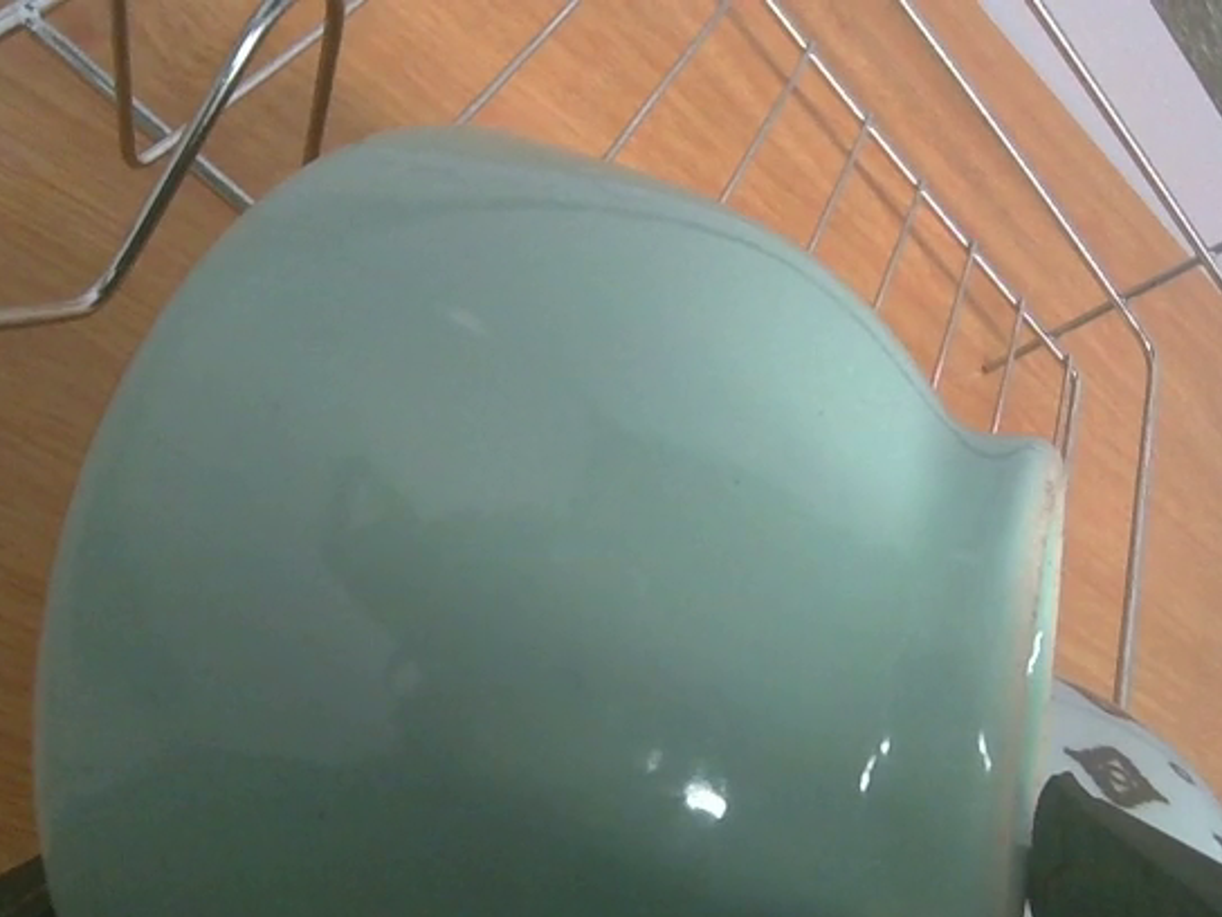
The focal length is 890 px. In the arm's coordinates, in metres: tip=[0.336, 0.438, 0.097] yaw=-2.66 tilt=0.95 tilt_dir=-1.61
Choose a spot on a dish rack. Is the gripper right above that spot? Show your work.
Dish rack: pixel (174, 147)
Spot straight below the gripper: (619, 846)
Offset right in the picture ≈ -0.051 m
Offset up in the picture ≈ 0.129 m
Picture right, in the arm's axes = (cos(yaw), sin(yaw)) = (cos(-2.66), sin(-2.66)) = (-0.886, -0.463)
Picture up, in the arm's axes = (-sin(yaw), cos(yaw)) = (0.463, -0.886)
Move = offset right × picture right + offset up × picture up = -0.051 × (-0.886, -0.463) + 0.129 × (0.463, -0.886) = (0.105, -0.091) m
New position = tip + move = (0.336, 0.438) + (0.105, -0.091) = (0.441, 0.347) m
Distance to move = √(0.105² + (-0.091)²) = 0.139 m
Lined up (within 0.02 m)? 0.139 ≥ 0.02, so no
